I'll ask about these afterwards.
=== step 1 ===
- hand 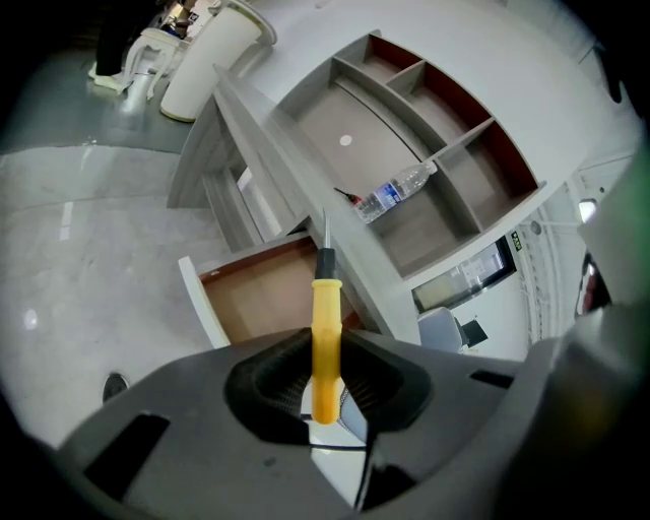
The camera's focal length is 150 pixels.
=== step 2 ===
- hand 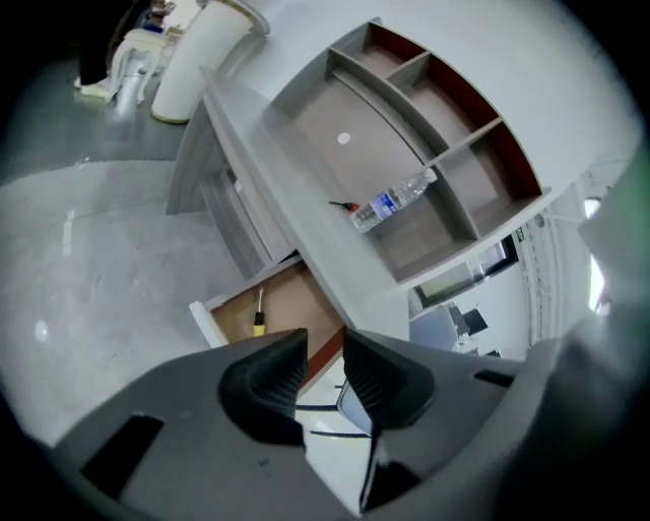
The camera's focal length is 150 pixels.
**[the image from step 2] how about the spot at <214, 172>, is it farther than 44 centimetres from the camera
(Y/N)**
Y

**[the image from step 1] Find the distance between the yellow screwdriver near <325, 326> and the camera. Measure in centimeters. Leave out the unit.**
9.8

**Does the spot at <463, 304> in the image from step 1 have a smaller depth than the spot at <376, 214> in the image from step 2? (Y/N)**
N

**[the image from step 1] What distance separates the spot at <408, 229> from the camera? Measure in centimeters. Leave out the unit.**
49.2

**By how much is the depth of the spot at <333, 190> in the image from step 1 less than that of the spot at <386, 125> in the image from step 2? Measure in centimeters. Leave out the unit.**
9.5

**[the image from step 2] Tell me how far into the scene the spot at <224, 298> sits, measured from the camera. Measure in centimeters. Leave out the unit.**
18.6

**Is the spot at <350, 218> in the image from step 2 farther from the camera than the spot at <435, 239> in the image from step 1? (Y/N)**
N

